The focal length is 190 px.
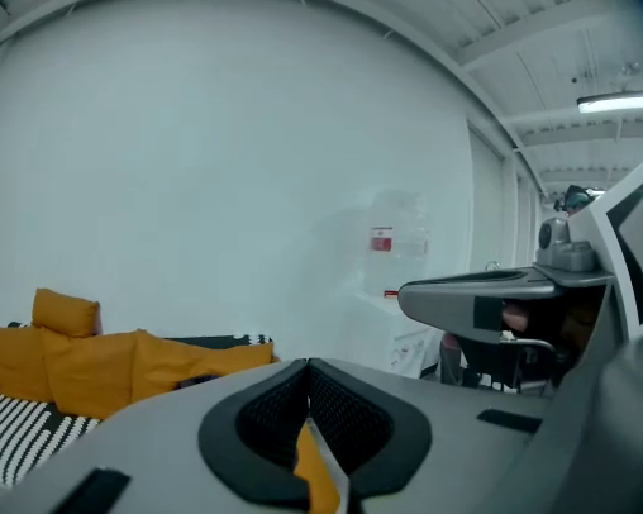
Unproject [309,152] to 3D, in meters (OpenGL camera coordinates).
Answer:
(-0.050, 0.500, -0.856)

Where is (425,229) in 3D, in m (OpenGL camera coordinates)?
(0.466, 0.124, -0.810)

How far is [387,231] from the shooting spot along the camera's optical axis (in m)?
0.804

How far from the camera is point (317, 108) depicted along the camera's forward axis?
0.854 meters

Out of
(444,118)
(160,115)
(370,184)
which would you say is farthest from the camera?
(444,118)

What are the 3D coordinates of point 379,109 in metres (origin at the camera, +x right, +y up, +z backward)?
(0.372, 0.914, -1.022)

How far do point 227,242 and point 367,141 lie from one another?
919 millimetres

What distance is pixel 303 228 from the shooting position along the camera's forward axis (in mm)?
869

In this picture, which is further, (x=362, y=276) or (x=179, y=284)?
(x=362, y=276)

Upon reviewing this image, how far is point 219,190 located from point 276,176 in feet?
0.828

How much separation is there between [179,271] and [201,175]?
1.340 ft

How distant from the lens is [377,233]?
84.3 centimetres

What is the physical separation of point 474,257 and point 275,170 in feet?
6.674

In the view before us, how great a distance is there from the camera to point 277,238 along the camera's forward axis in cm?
82.3

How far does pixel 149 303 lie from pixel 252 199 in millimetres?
626

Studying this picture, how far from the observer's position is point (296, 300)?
0.879 m

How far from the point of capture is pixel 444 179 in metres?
1.337

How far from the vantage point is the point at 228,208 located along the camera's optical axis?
0.725 meters

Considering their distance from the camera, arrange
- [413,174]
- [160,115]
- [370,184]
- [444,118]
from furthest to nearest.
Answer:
[444,118] → [413,174] → [370,184] → [160,115]

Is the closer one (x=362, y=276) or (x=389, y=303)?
(x=389, y=303)

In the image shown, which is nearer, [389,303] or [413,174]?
[389,303]

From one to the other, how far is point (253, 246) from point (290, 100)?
741 millimetres

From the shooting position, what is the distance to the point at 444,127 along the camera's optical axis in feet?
4.400
